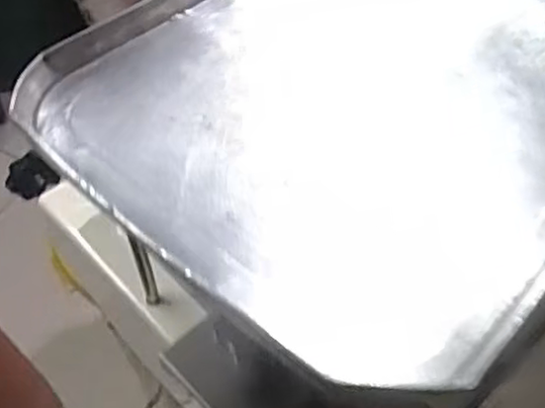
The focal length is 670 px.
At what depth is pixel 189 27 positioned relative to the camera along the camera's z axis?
0.52m

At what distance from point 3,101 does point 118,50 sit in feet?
4.34

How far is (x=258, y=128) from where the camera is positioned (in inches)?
18.23

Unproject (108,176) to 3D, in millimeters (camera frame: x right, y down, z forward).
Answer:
(-102, -18, 432)

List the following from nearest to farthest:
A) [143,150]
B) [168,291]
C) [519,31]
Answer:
[143,150], [519,31], [168,291]

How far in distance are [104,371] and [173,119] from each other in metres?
0.97

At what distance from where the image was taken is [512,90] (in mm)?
487

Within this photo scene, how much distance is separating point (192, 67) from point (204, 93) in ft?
0.09

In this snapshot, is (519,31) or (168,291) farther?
(168,291)

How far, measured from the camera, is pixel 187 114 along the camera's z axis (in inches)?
18.34

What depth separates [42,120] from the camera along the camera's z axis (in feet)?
1.51

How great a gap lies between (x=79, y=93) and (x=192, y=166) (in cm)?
10.5

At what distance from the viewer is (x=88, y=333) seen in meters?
1.33

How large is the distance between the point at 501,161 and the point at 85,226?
42.4cm

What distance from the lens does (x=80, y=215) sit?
2.245 feet

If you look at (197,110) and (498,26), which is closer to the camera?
(197,110)

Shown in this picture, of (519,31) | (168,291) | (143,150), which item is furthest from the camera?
(168,291)

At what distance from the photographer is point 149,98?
1.560 feet

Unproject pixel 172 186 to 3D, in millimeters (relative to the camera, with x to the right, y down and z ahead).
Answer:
(-61, -11, 423)

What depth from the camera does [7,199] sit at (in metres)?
1.71

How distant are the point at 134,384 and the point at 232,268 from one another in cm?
100.5

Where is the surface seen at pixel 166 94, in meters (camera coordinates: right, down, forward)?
(-0.073, -0.077, 0.476)
